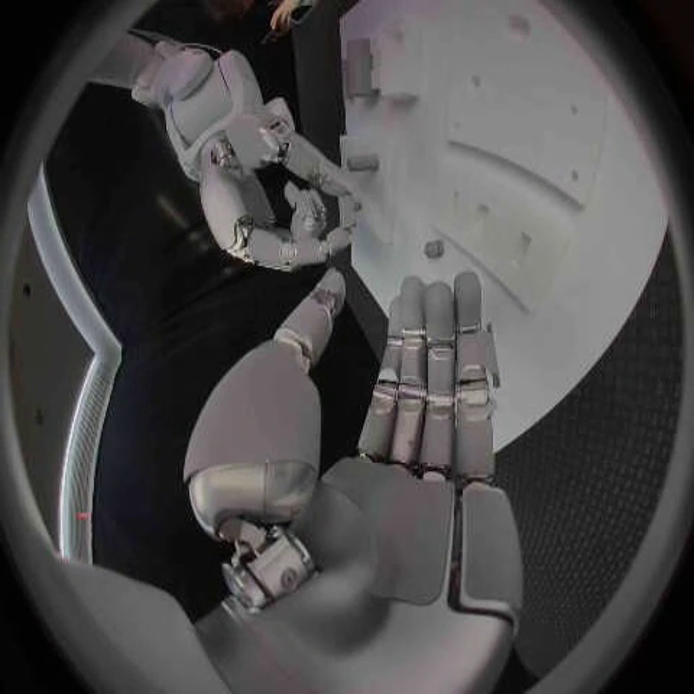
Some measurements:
How far off is the spot at <362, 153> from whoever took this picture in millimeters? Tell me briefly.
Answer: Around 217 millimetres.
Which is the far one, the spot at <503, 346> or the spot at <344, 142>? Tell me briefly.
Answer: It would be the spot at <344, 142>.
Is the spot at <354, 166> or the spot at <376, 259> the nearer one? Tell me briefly.
Answer: Closer: the spot at <354, 166>
Based on this photo, what's the distance between the spot at <486, 256> and the spot at <503, 346> in millimeters? Tell me briefly.
Answer: Close to 63 millimetres.
what depth is the spot at <486, 256> at
I need it in millimeters. Tell me briefly.
Answer: 123 millimetres, roughly.
distance camera the spot at <490, 217>
I need it in millimeters. Tell me briefly.
Answer: It's roughly 107 millimetres from the lens.
How far is the spot at <376, 259> from the spot at <490, 217> in millimeters? Tell me briefly.
Answer: The distance is about 221 millimetres.
